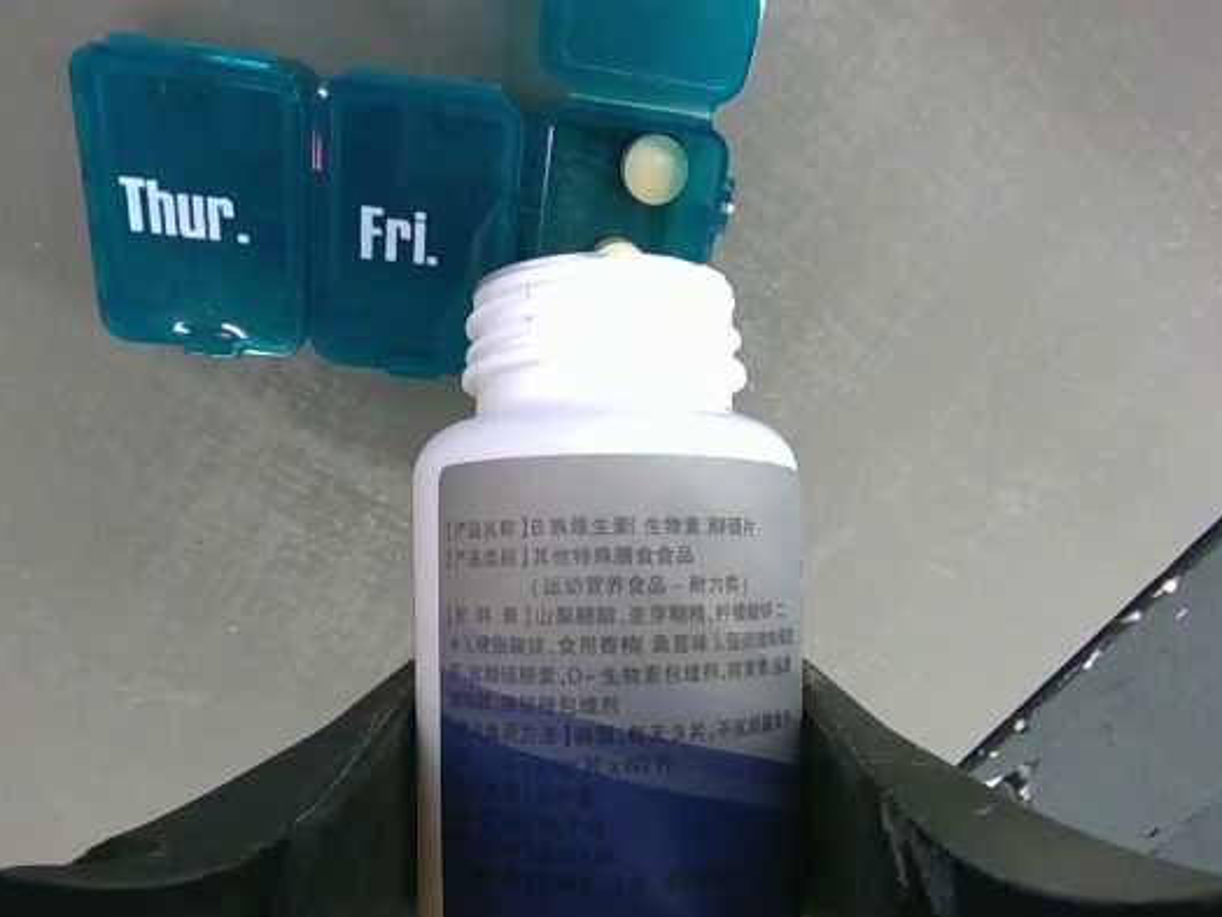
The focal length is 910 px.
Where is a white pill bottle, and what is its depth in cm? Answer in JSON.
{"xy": [607, 523], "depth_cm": 9.8}
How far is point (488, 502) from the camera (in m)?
0.10
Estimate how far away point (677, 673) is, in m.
0.10
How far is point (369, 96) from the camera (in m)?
0.12
